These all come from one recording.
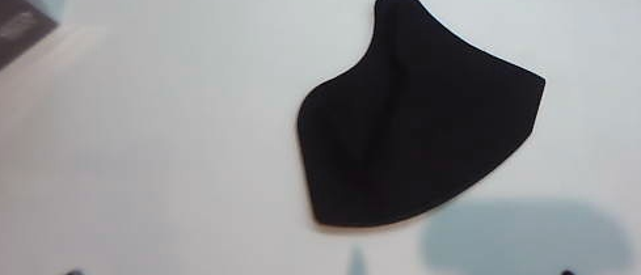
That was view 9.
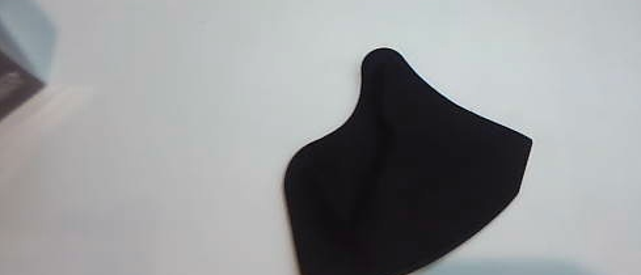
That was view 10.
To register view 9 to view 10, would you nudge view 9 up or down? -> down
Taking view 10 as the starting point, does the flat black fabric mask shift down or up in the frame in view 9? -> up
